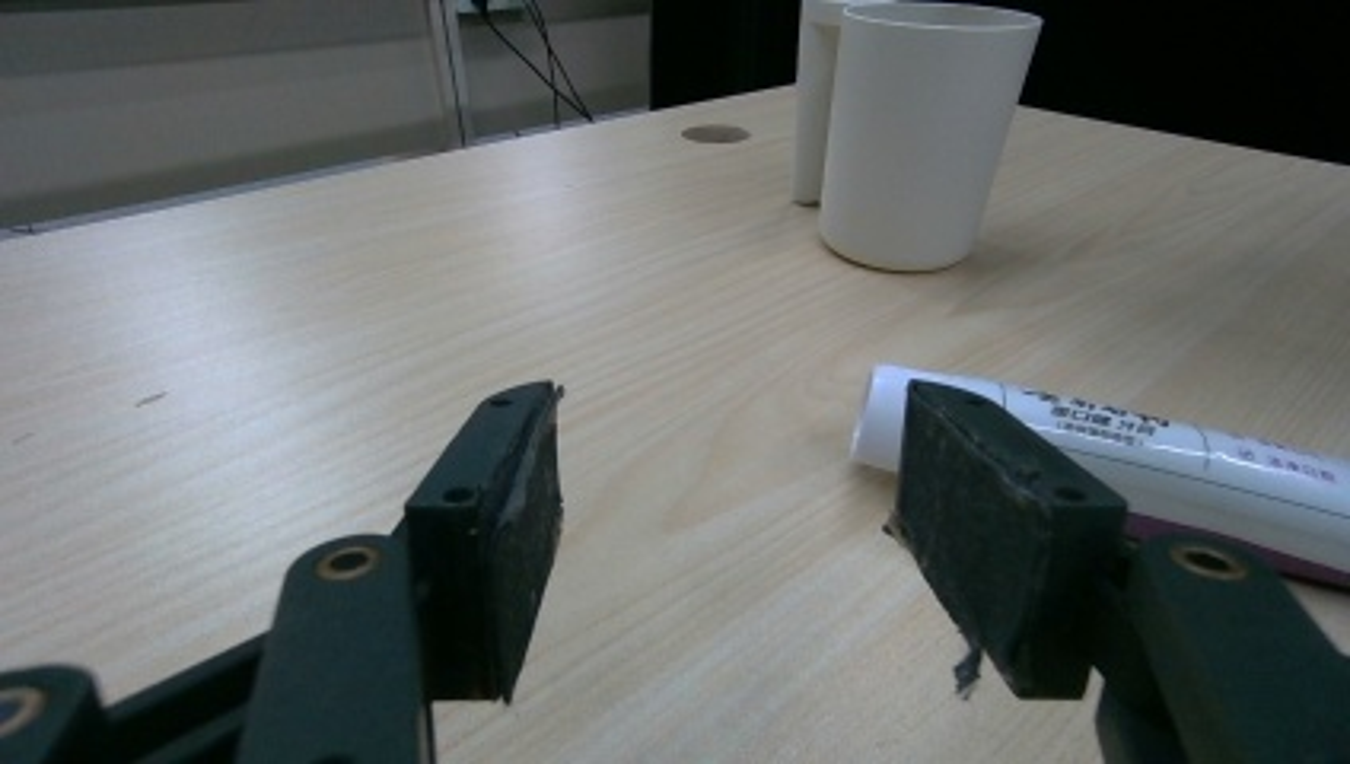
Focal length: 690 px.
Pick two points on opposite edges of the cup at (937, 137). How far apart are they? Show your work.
Real span ≈ 6.9 cm
Opposite edges: (828, 124), (1002, 146)
Span in pixels = √((1002 − 828)² + (146 − 124)²) = 175 px
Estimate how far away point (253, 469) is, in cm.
19.3
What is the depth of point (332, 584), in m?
0.06
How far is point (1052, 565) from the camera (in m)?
0.07
